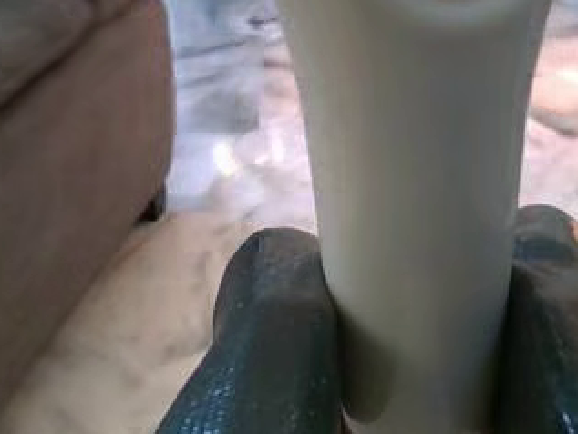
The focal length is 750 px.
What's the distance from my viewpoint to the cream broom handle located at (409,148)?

approx. 6.5 centimeters

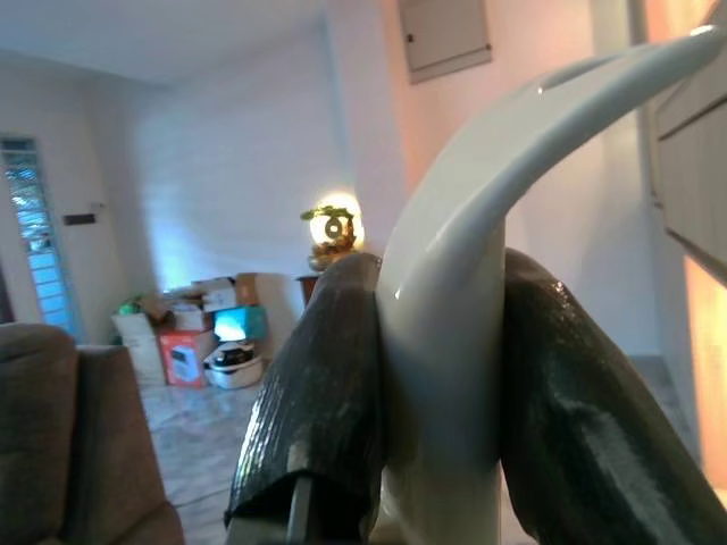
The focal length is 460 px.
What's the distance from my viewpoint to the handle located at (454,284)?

approx. 6.1 centimeters

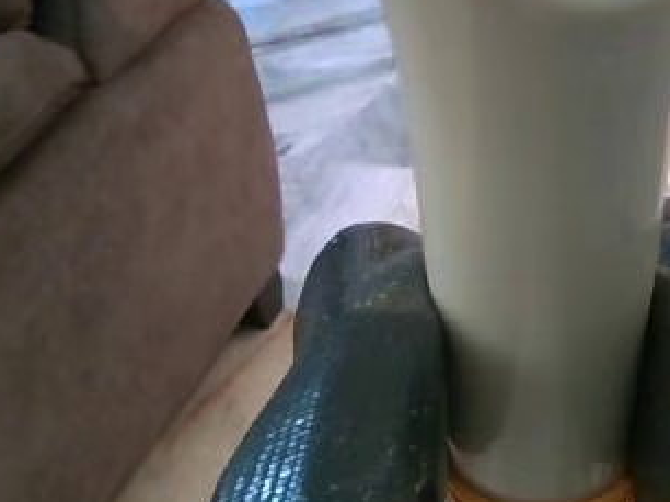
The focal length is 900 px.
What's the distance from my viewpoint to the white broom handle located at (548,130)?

approx. 6.3 centimeters

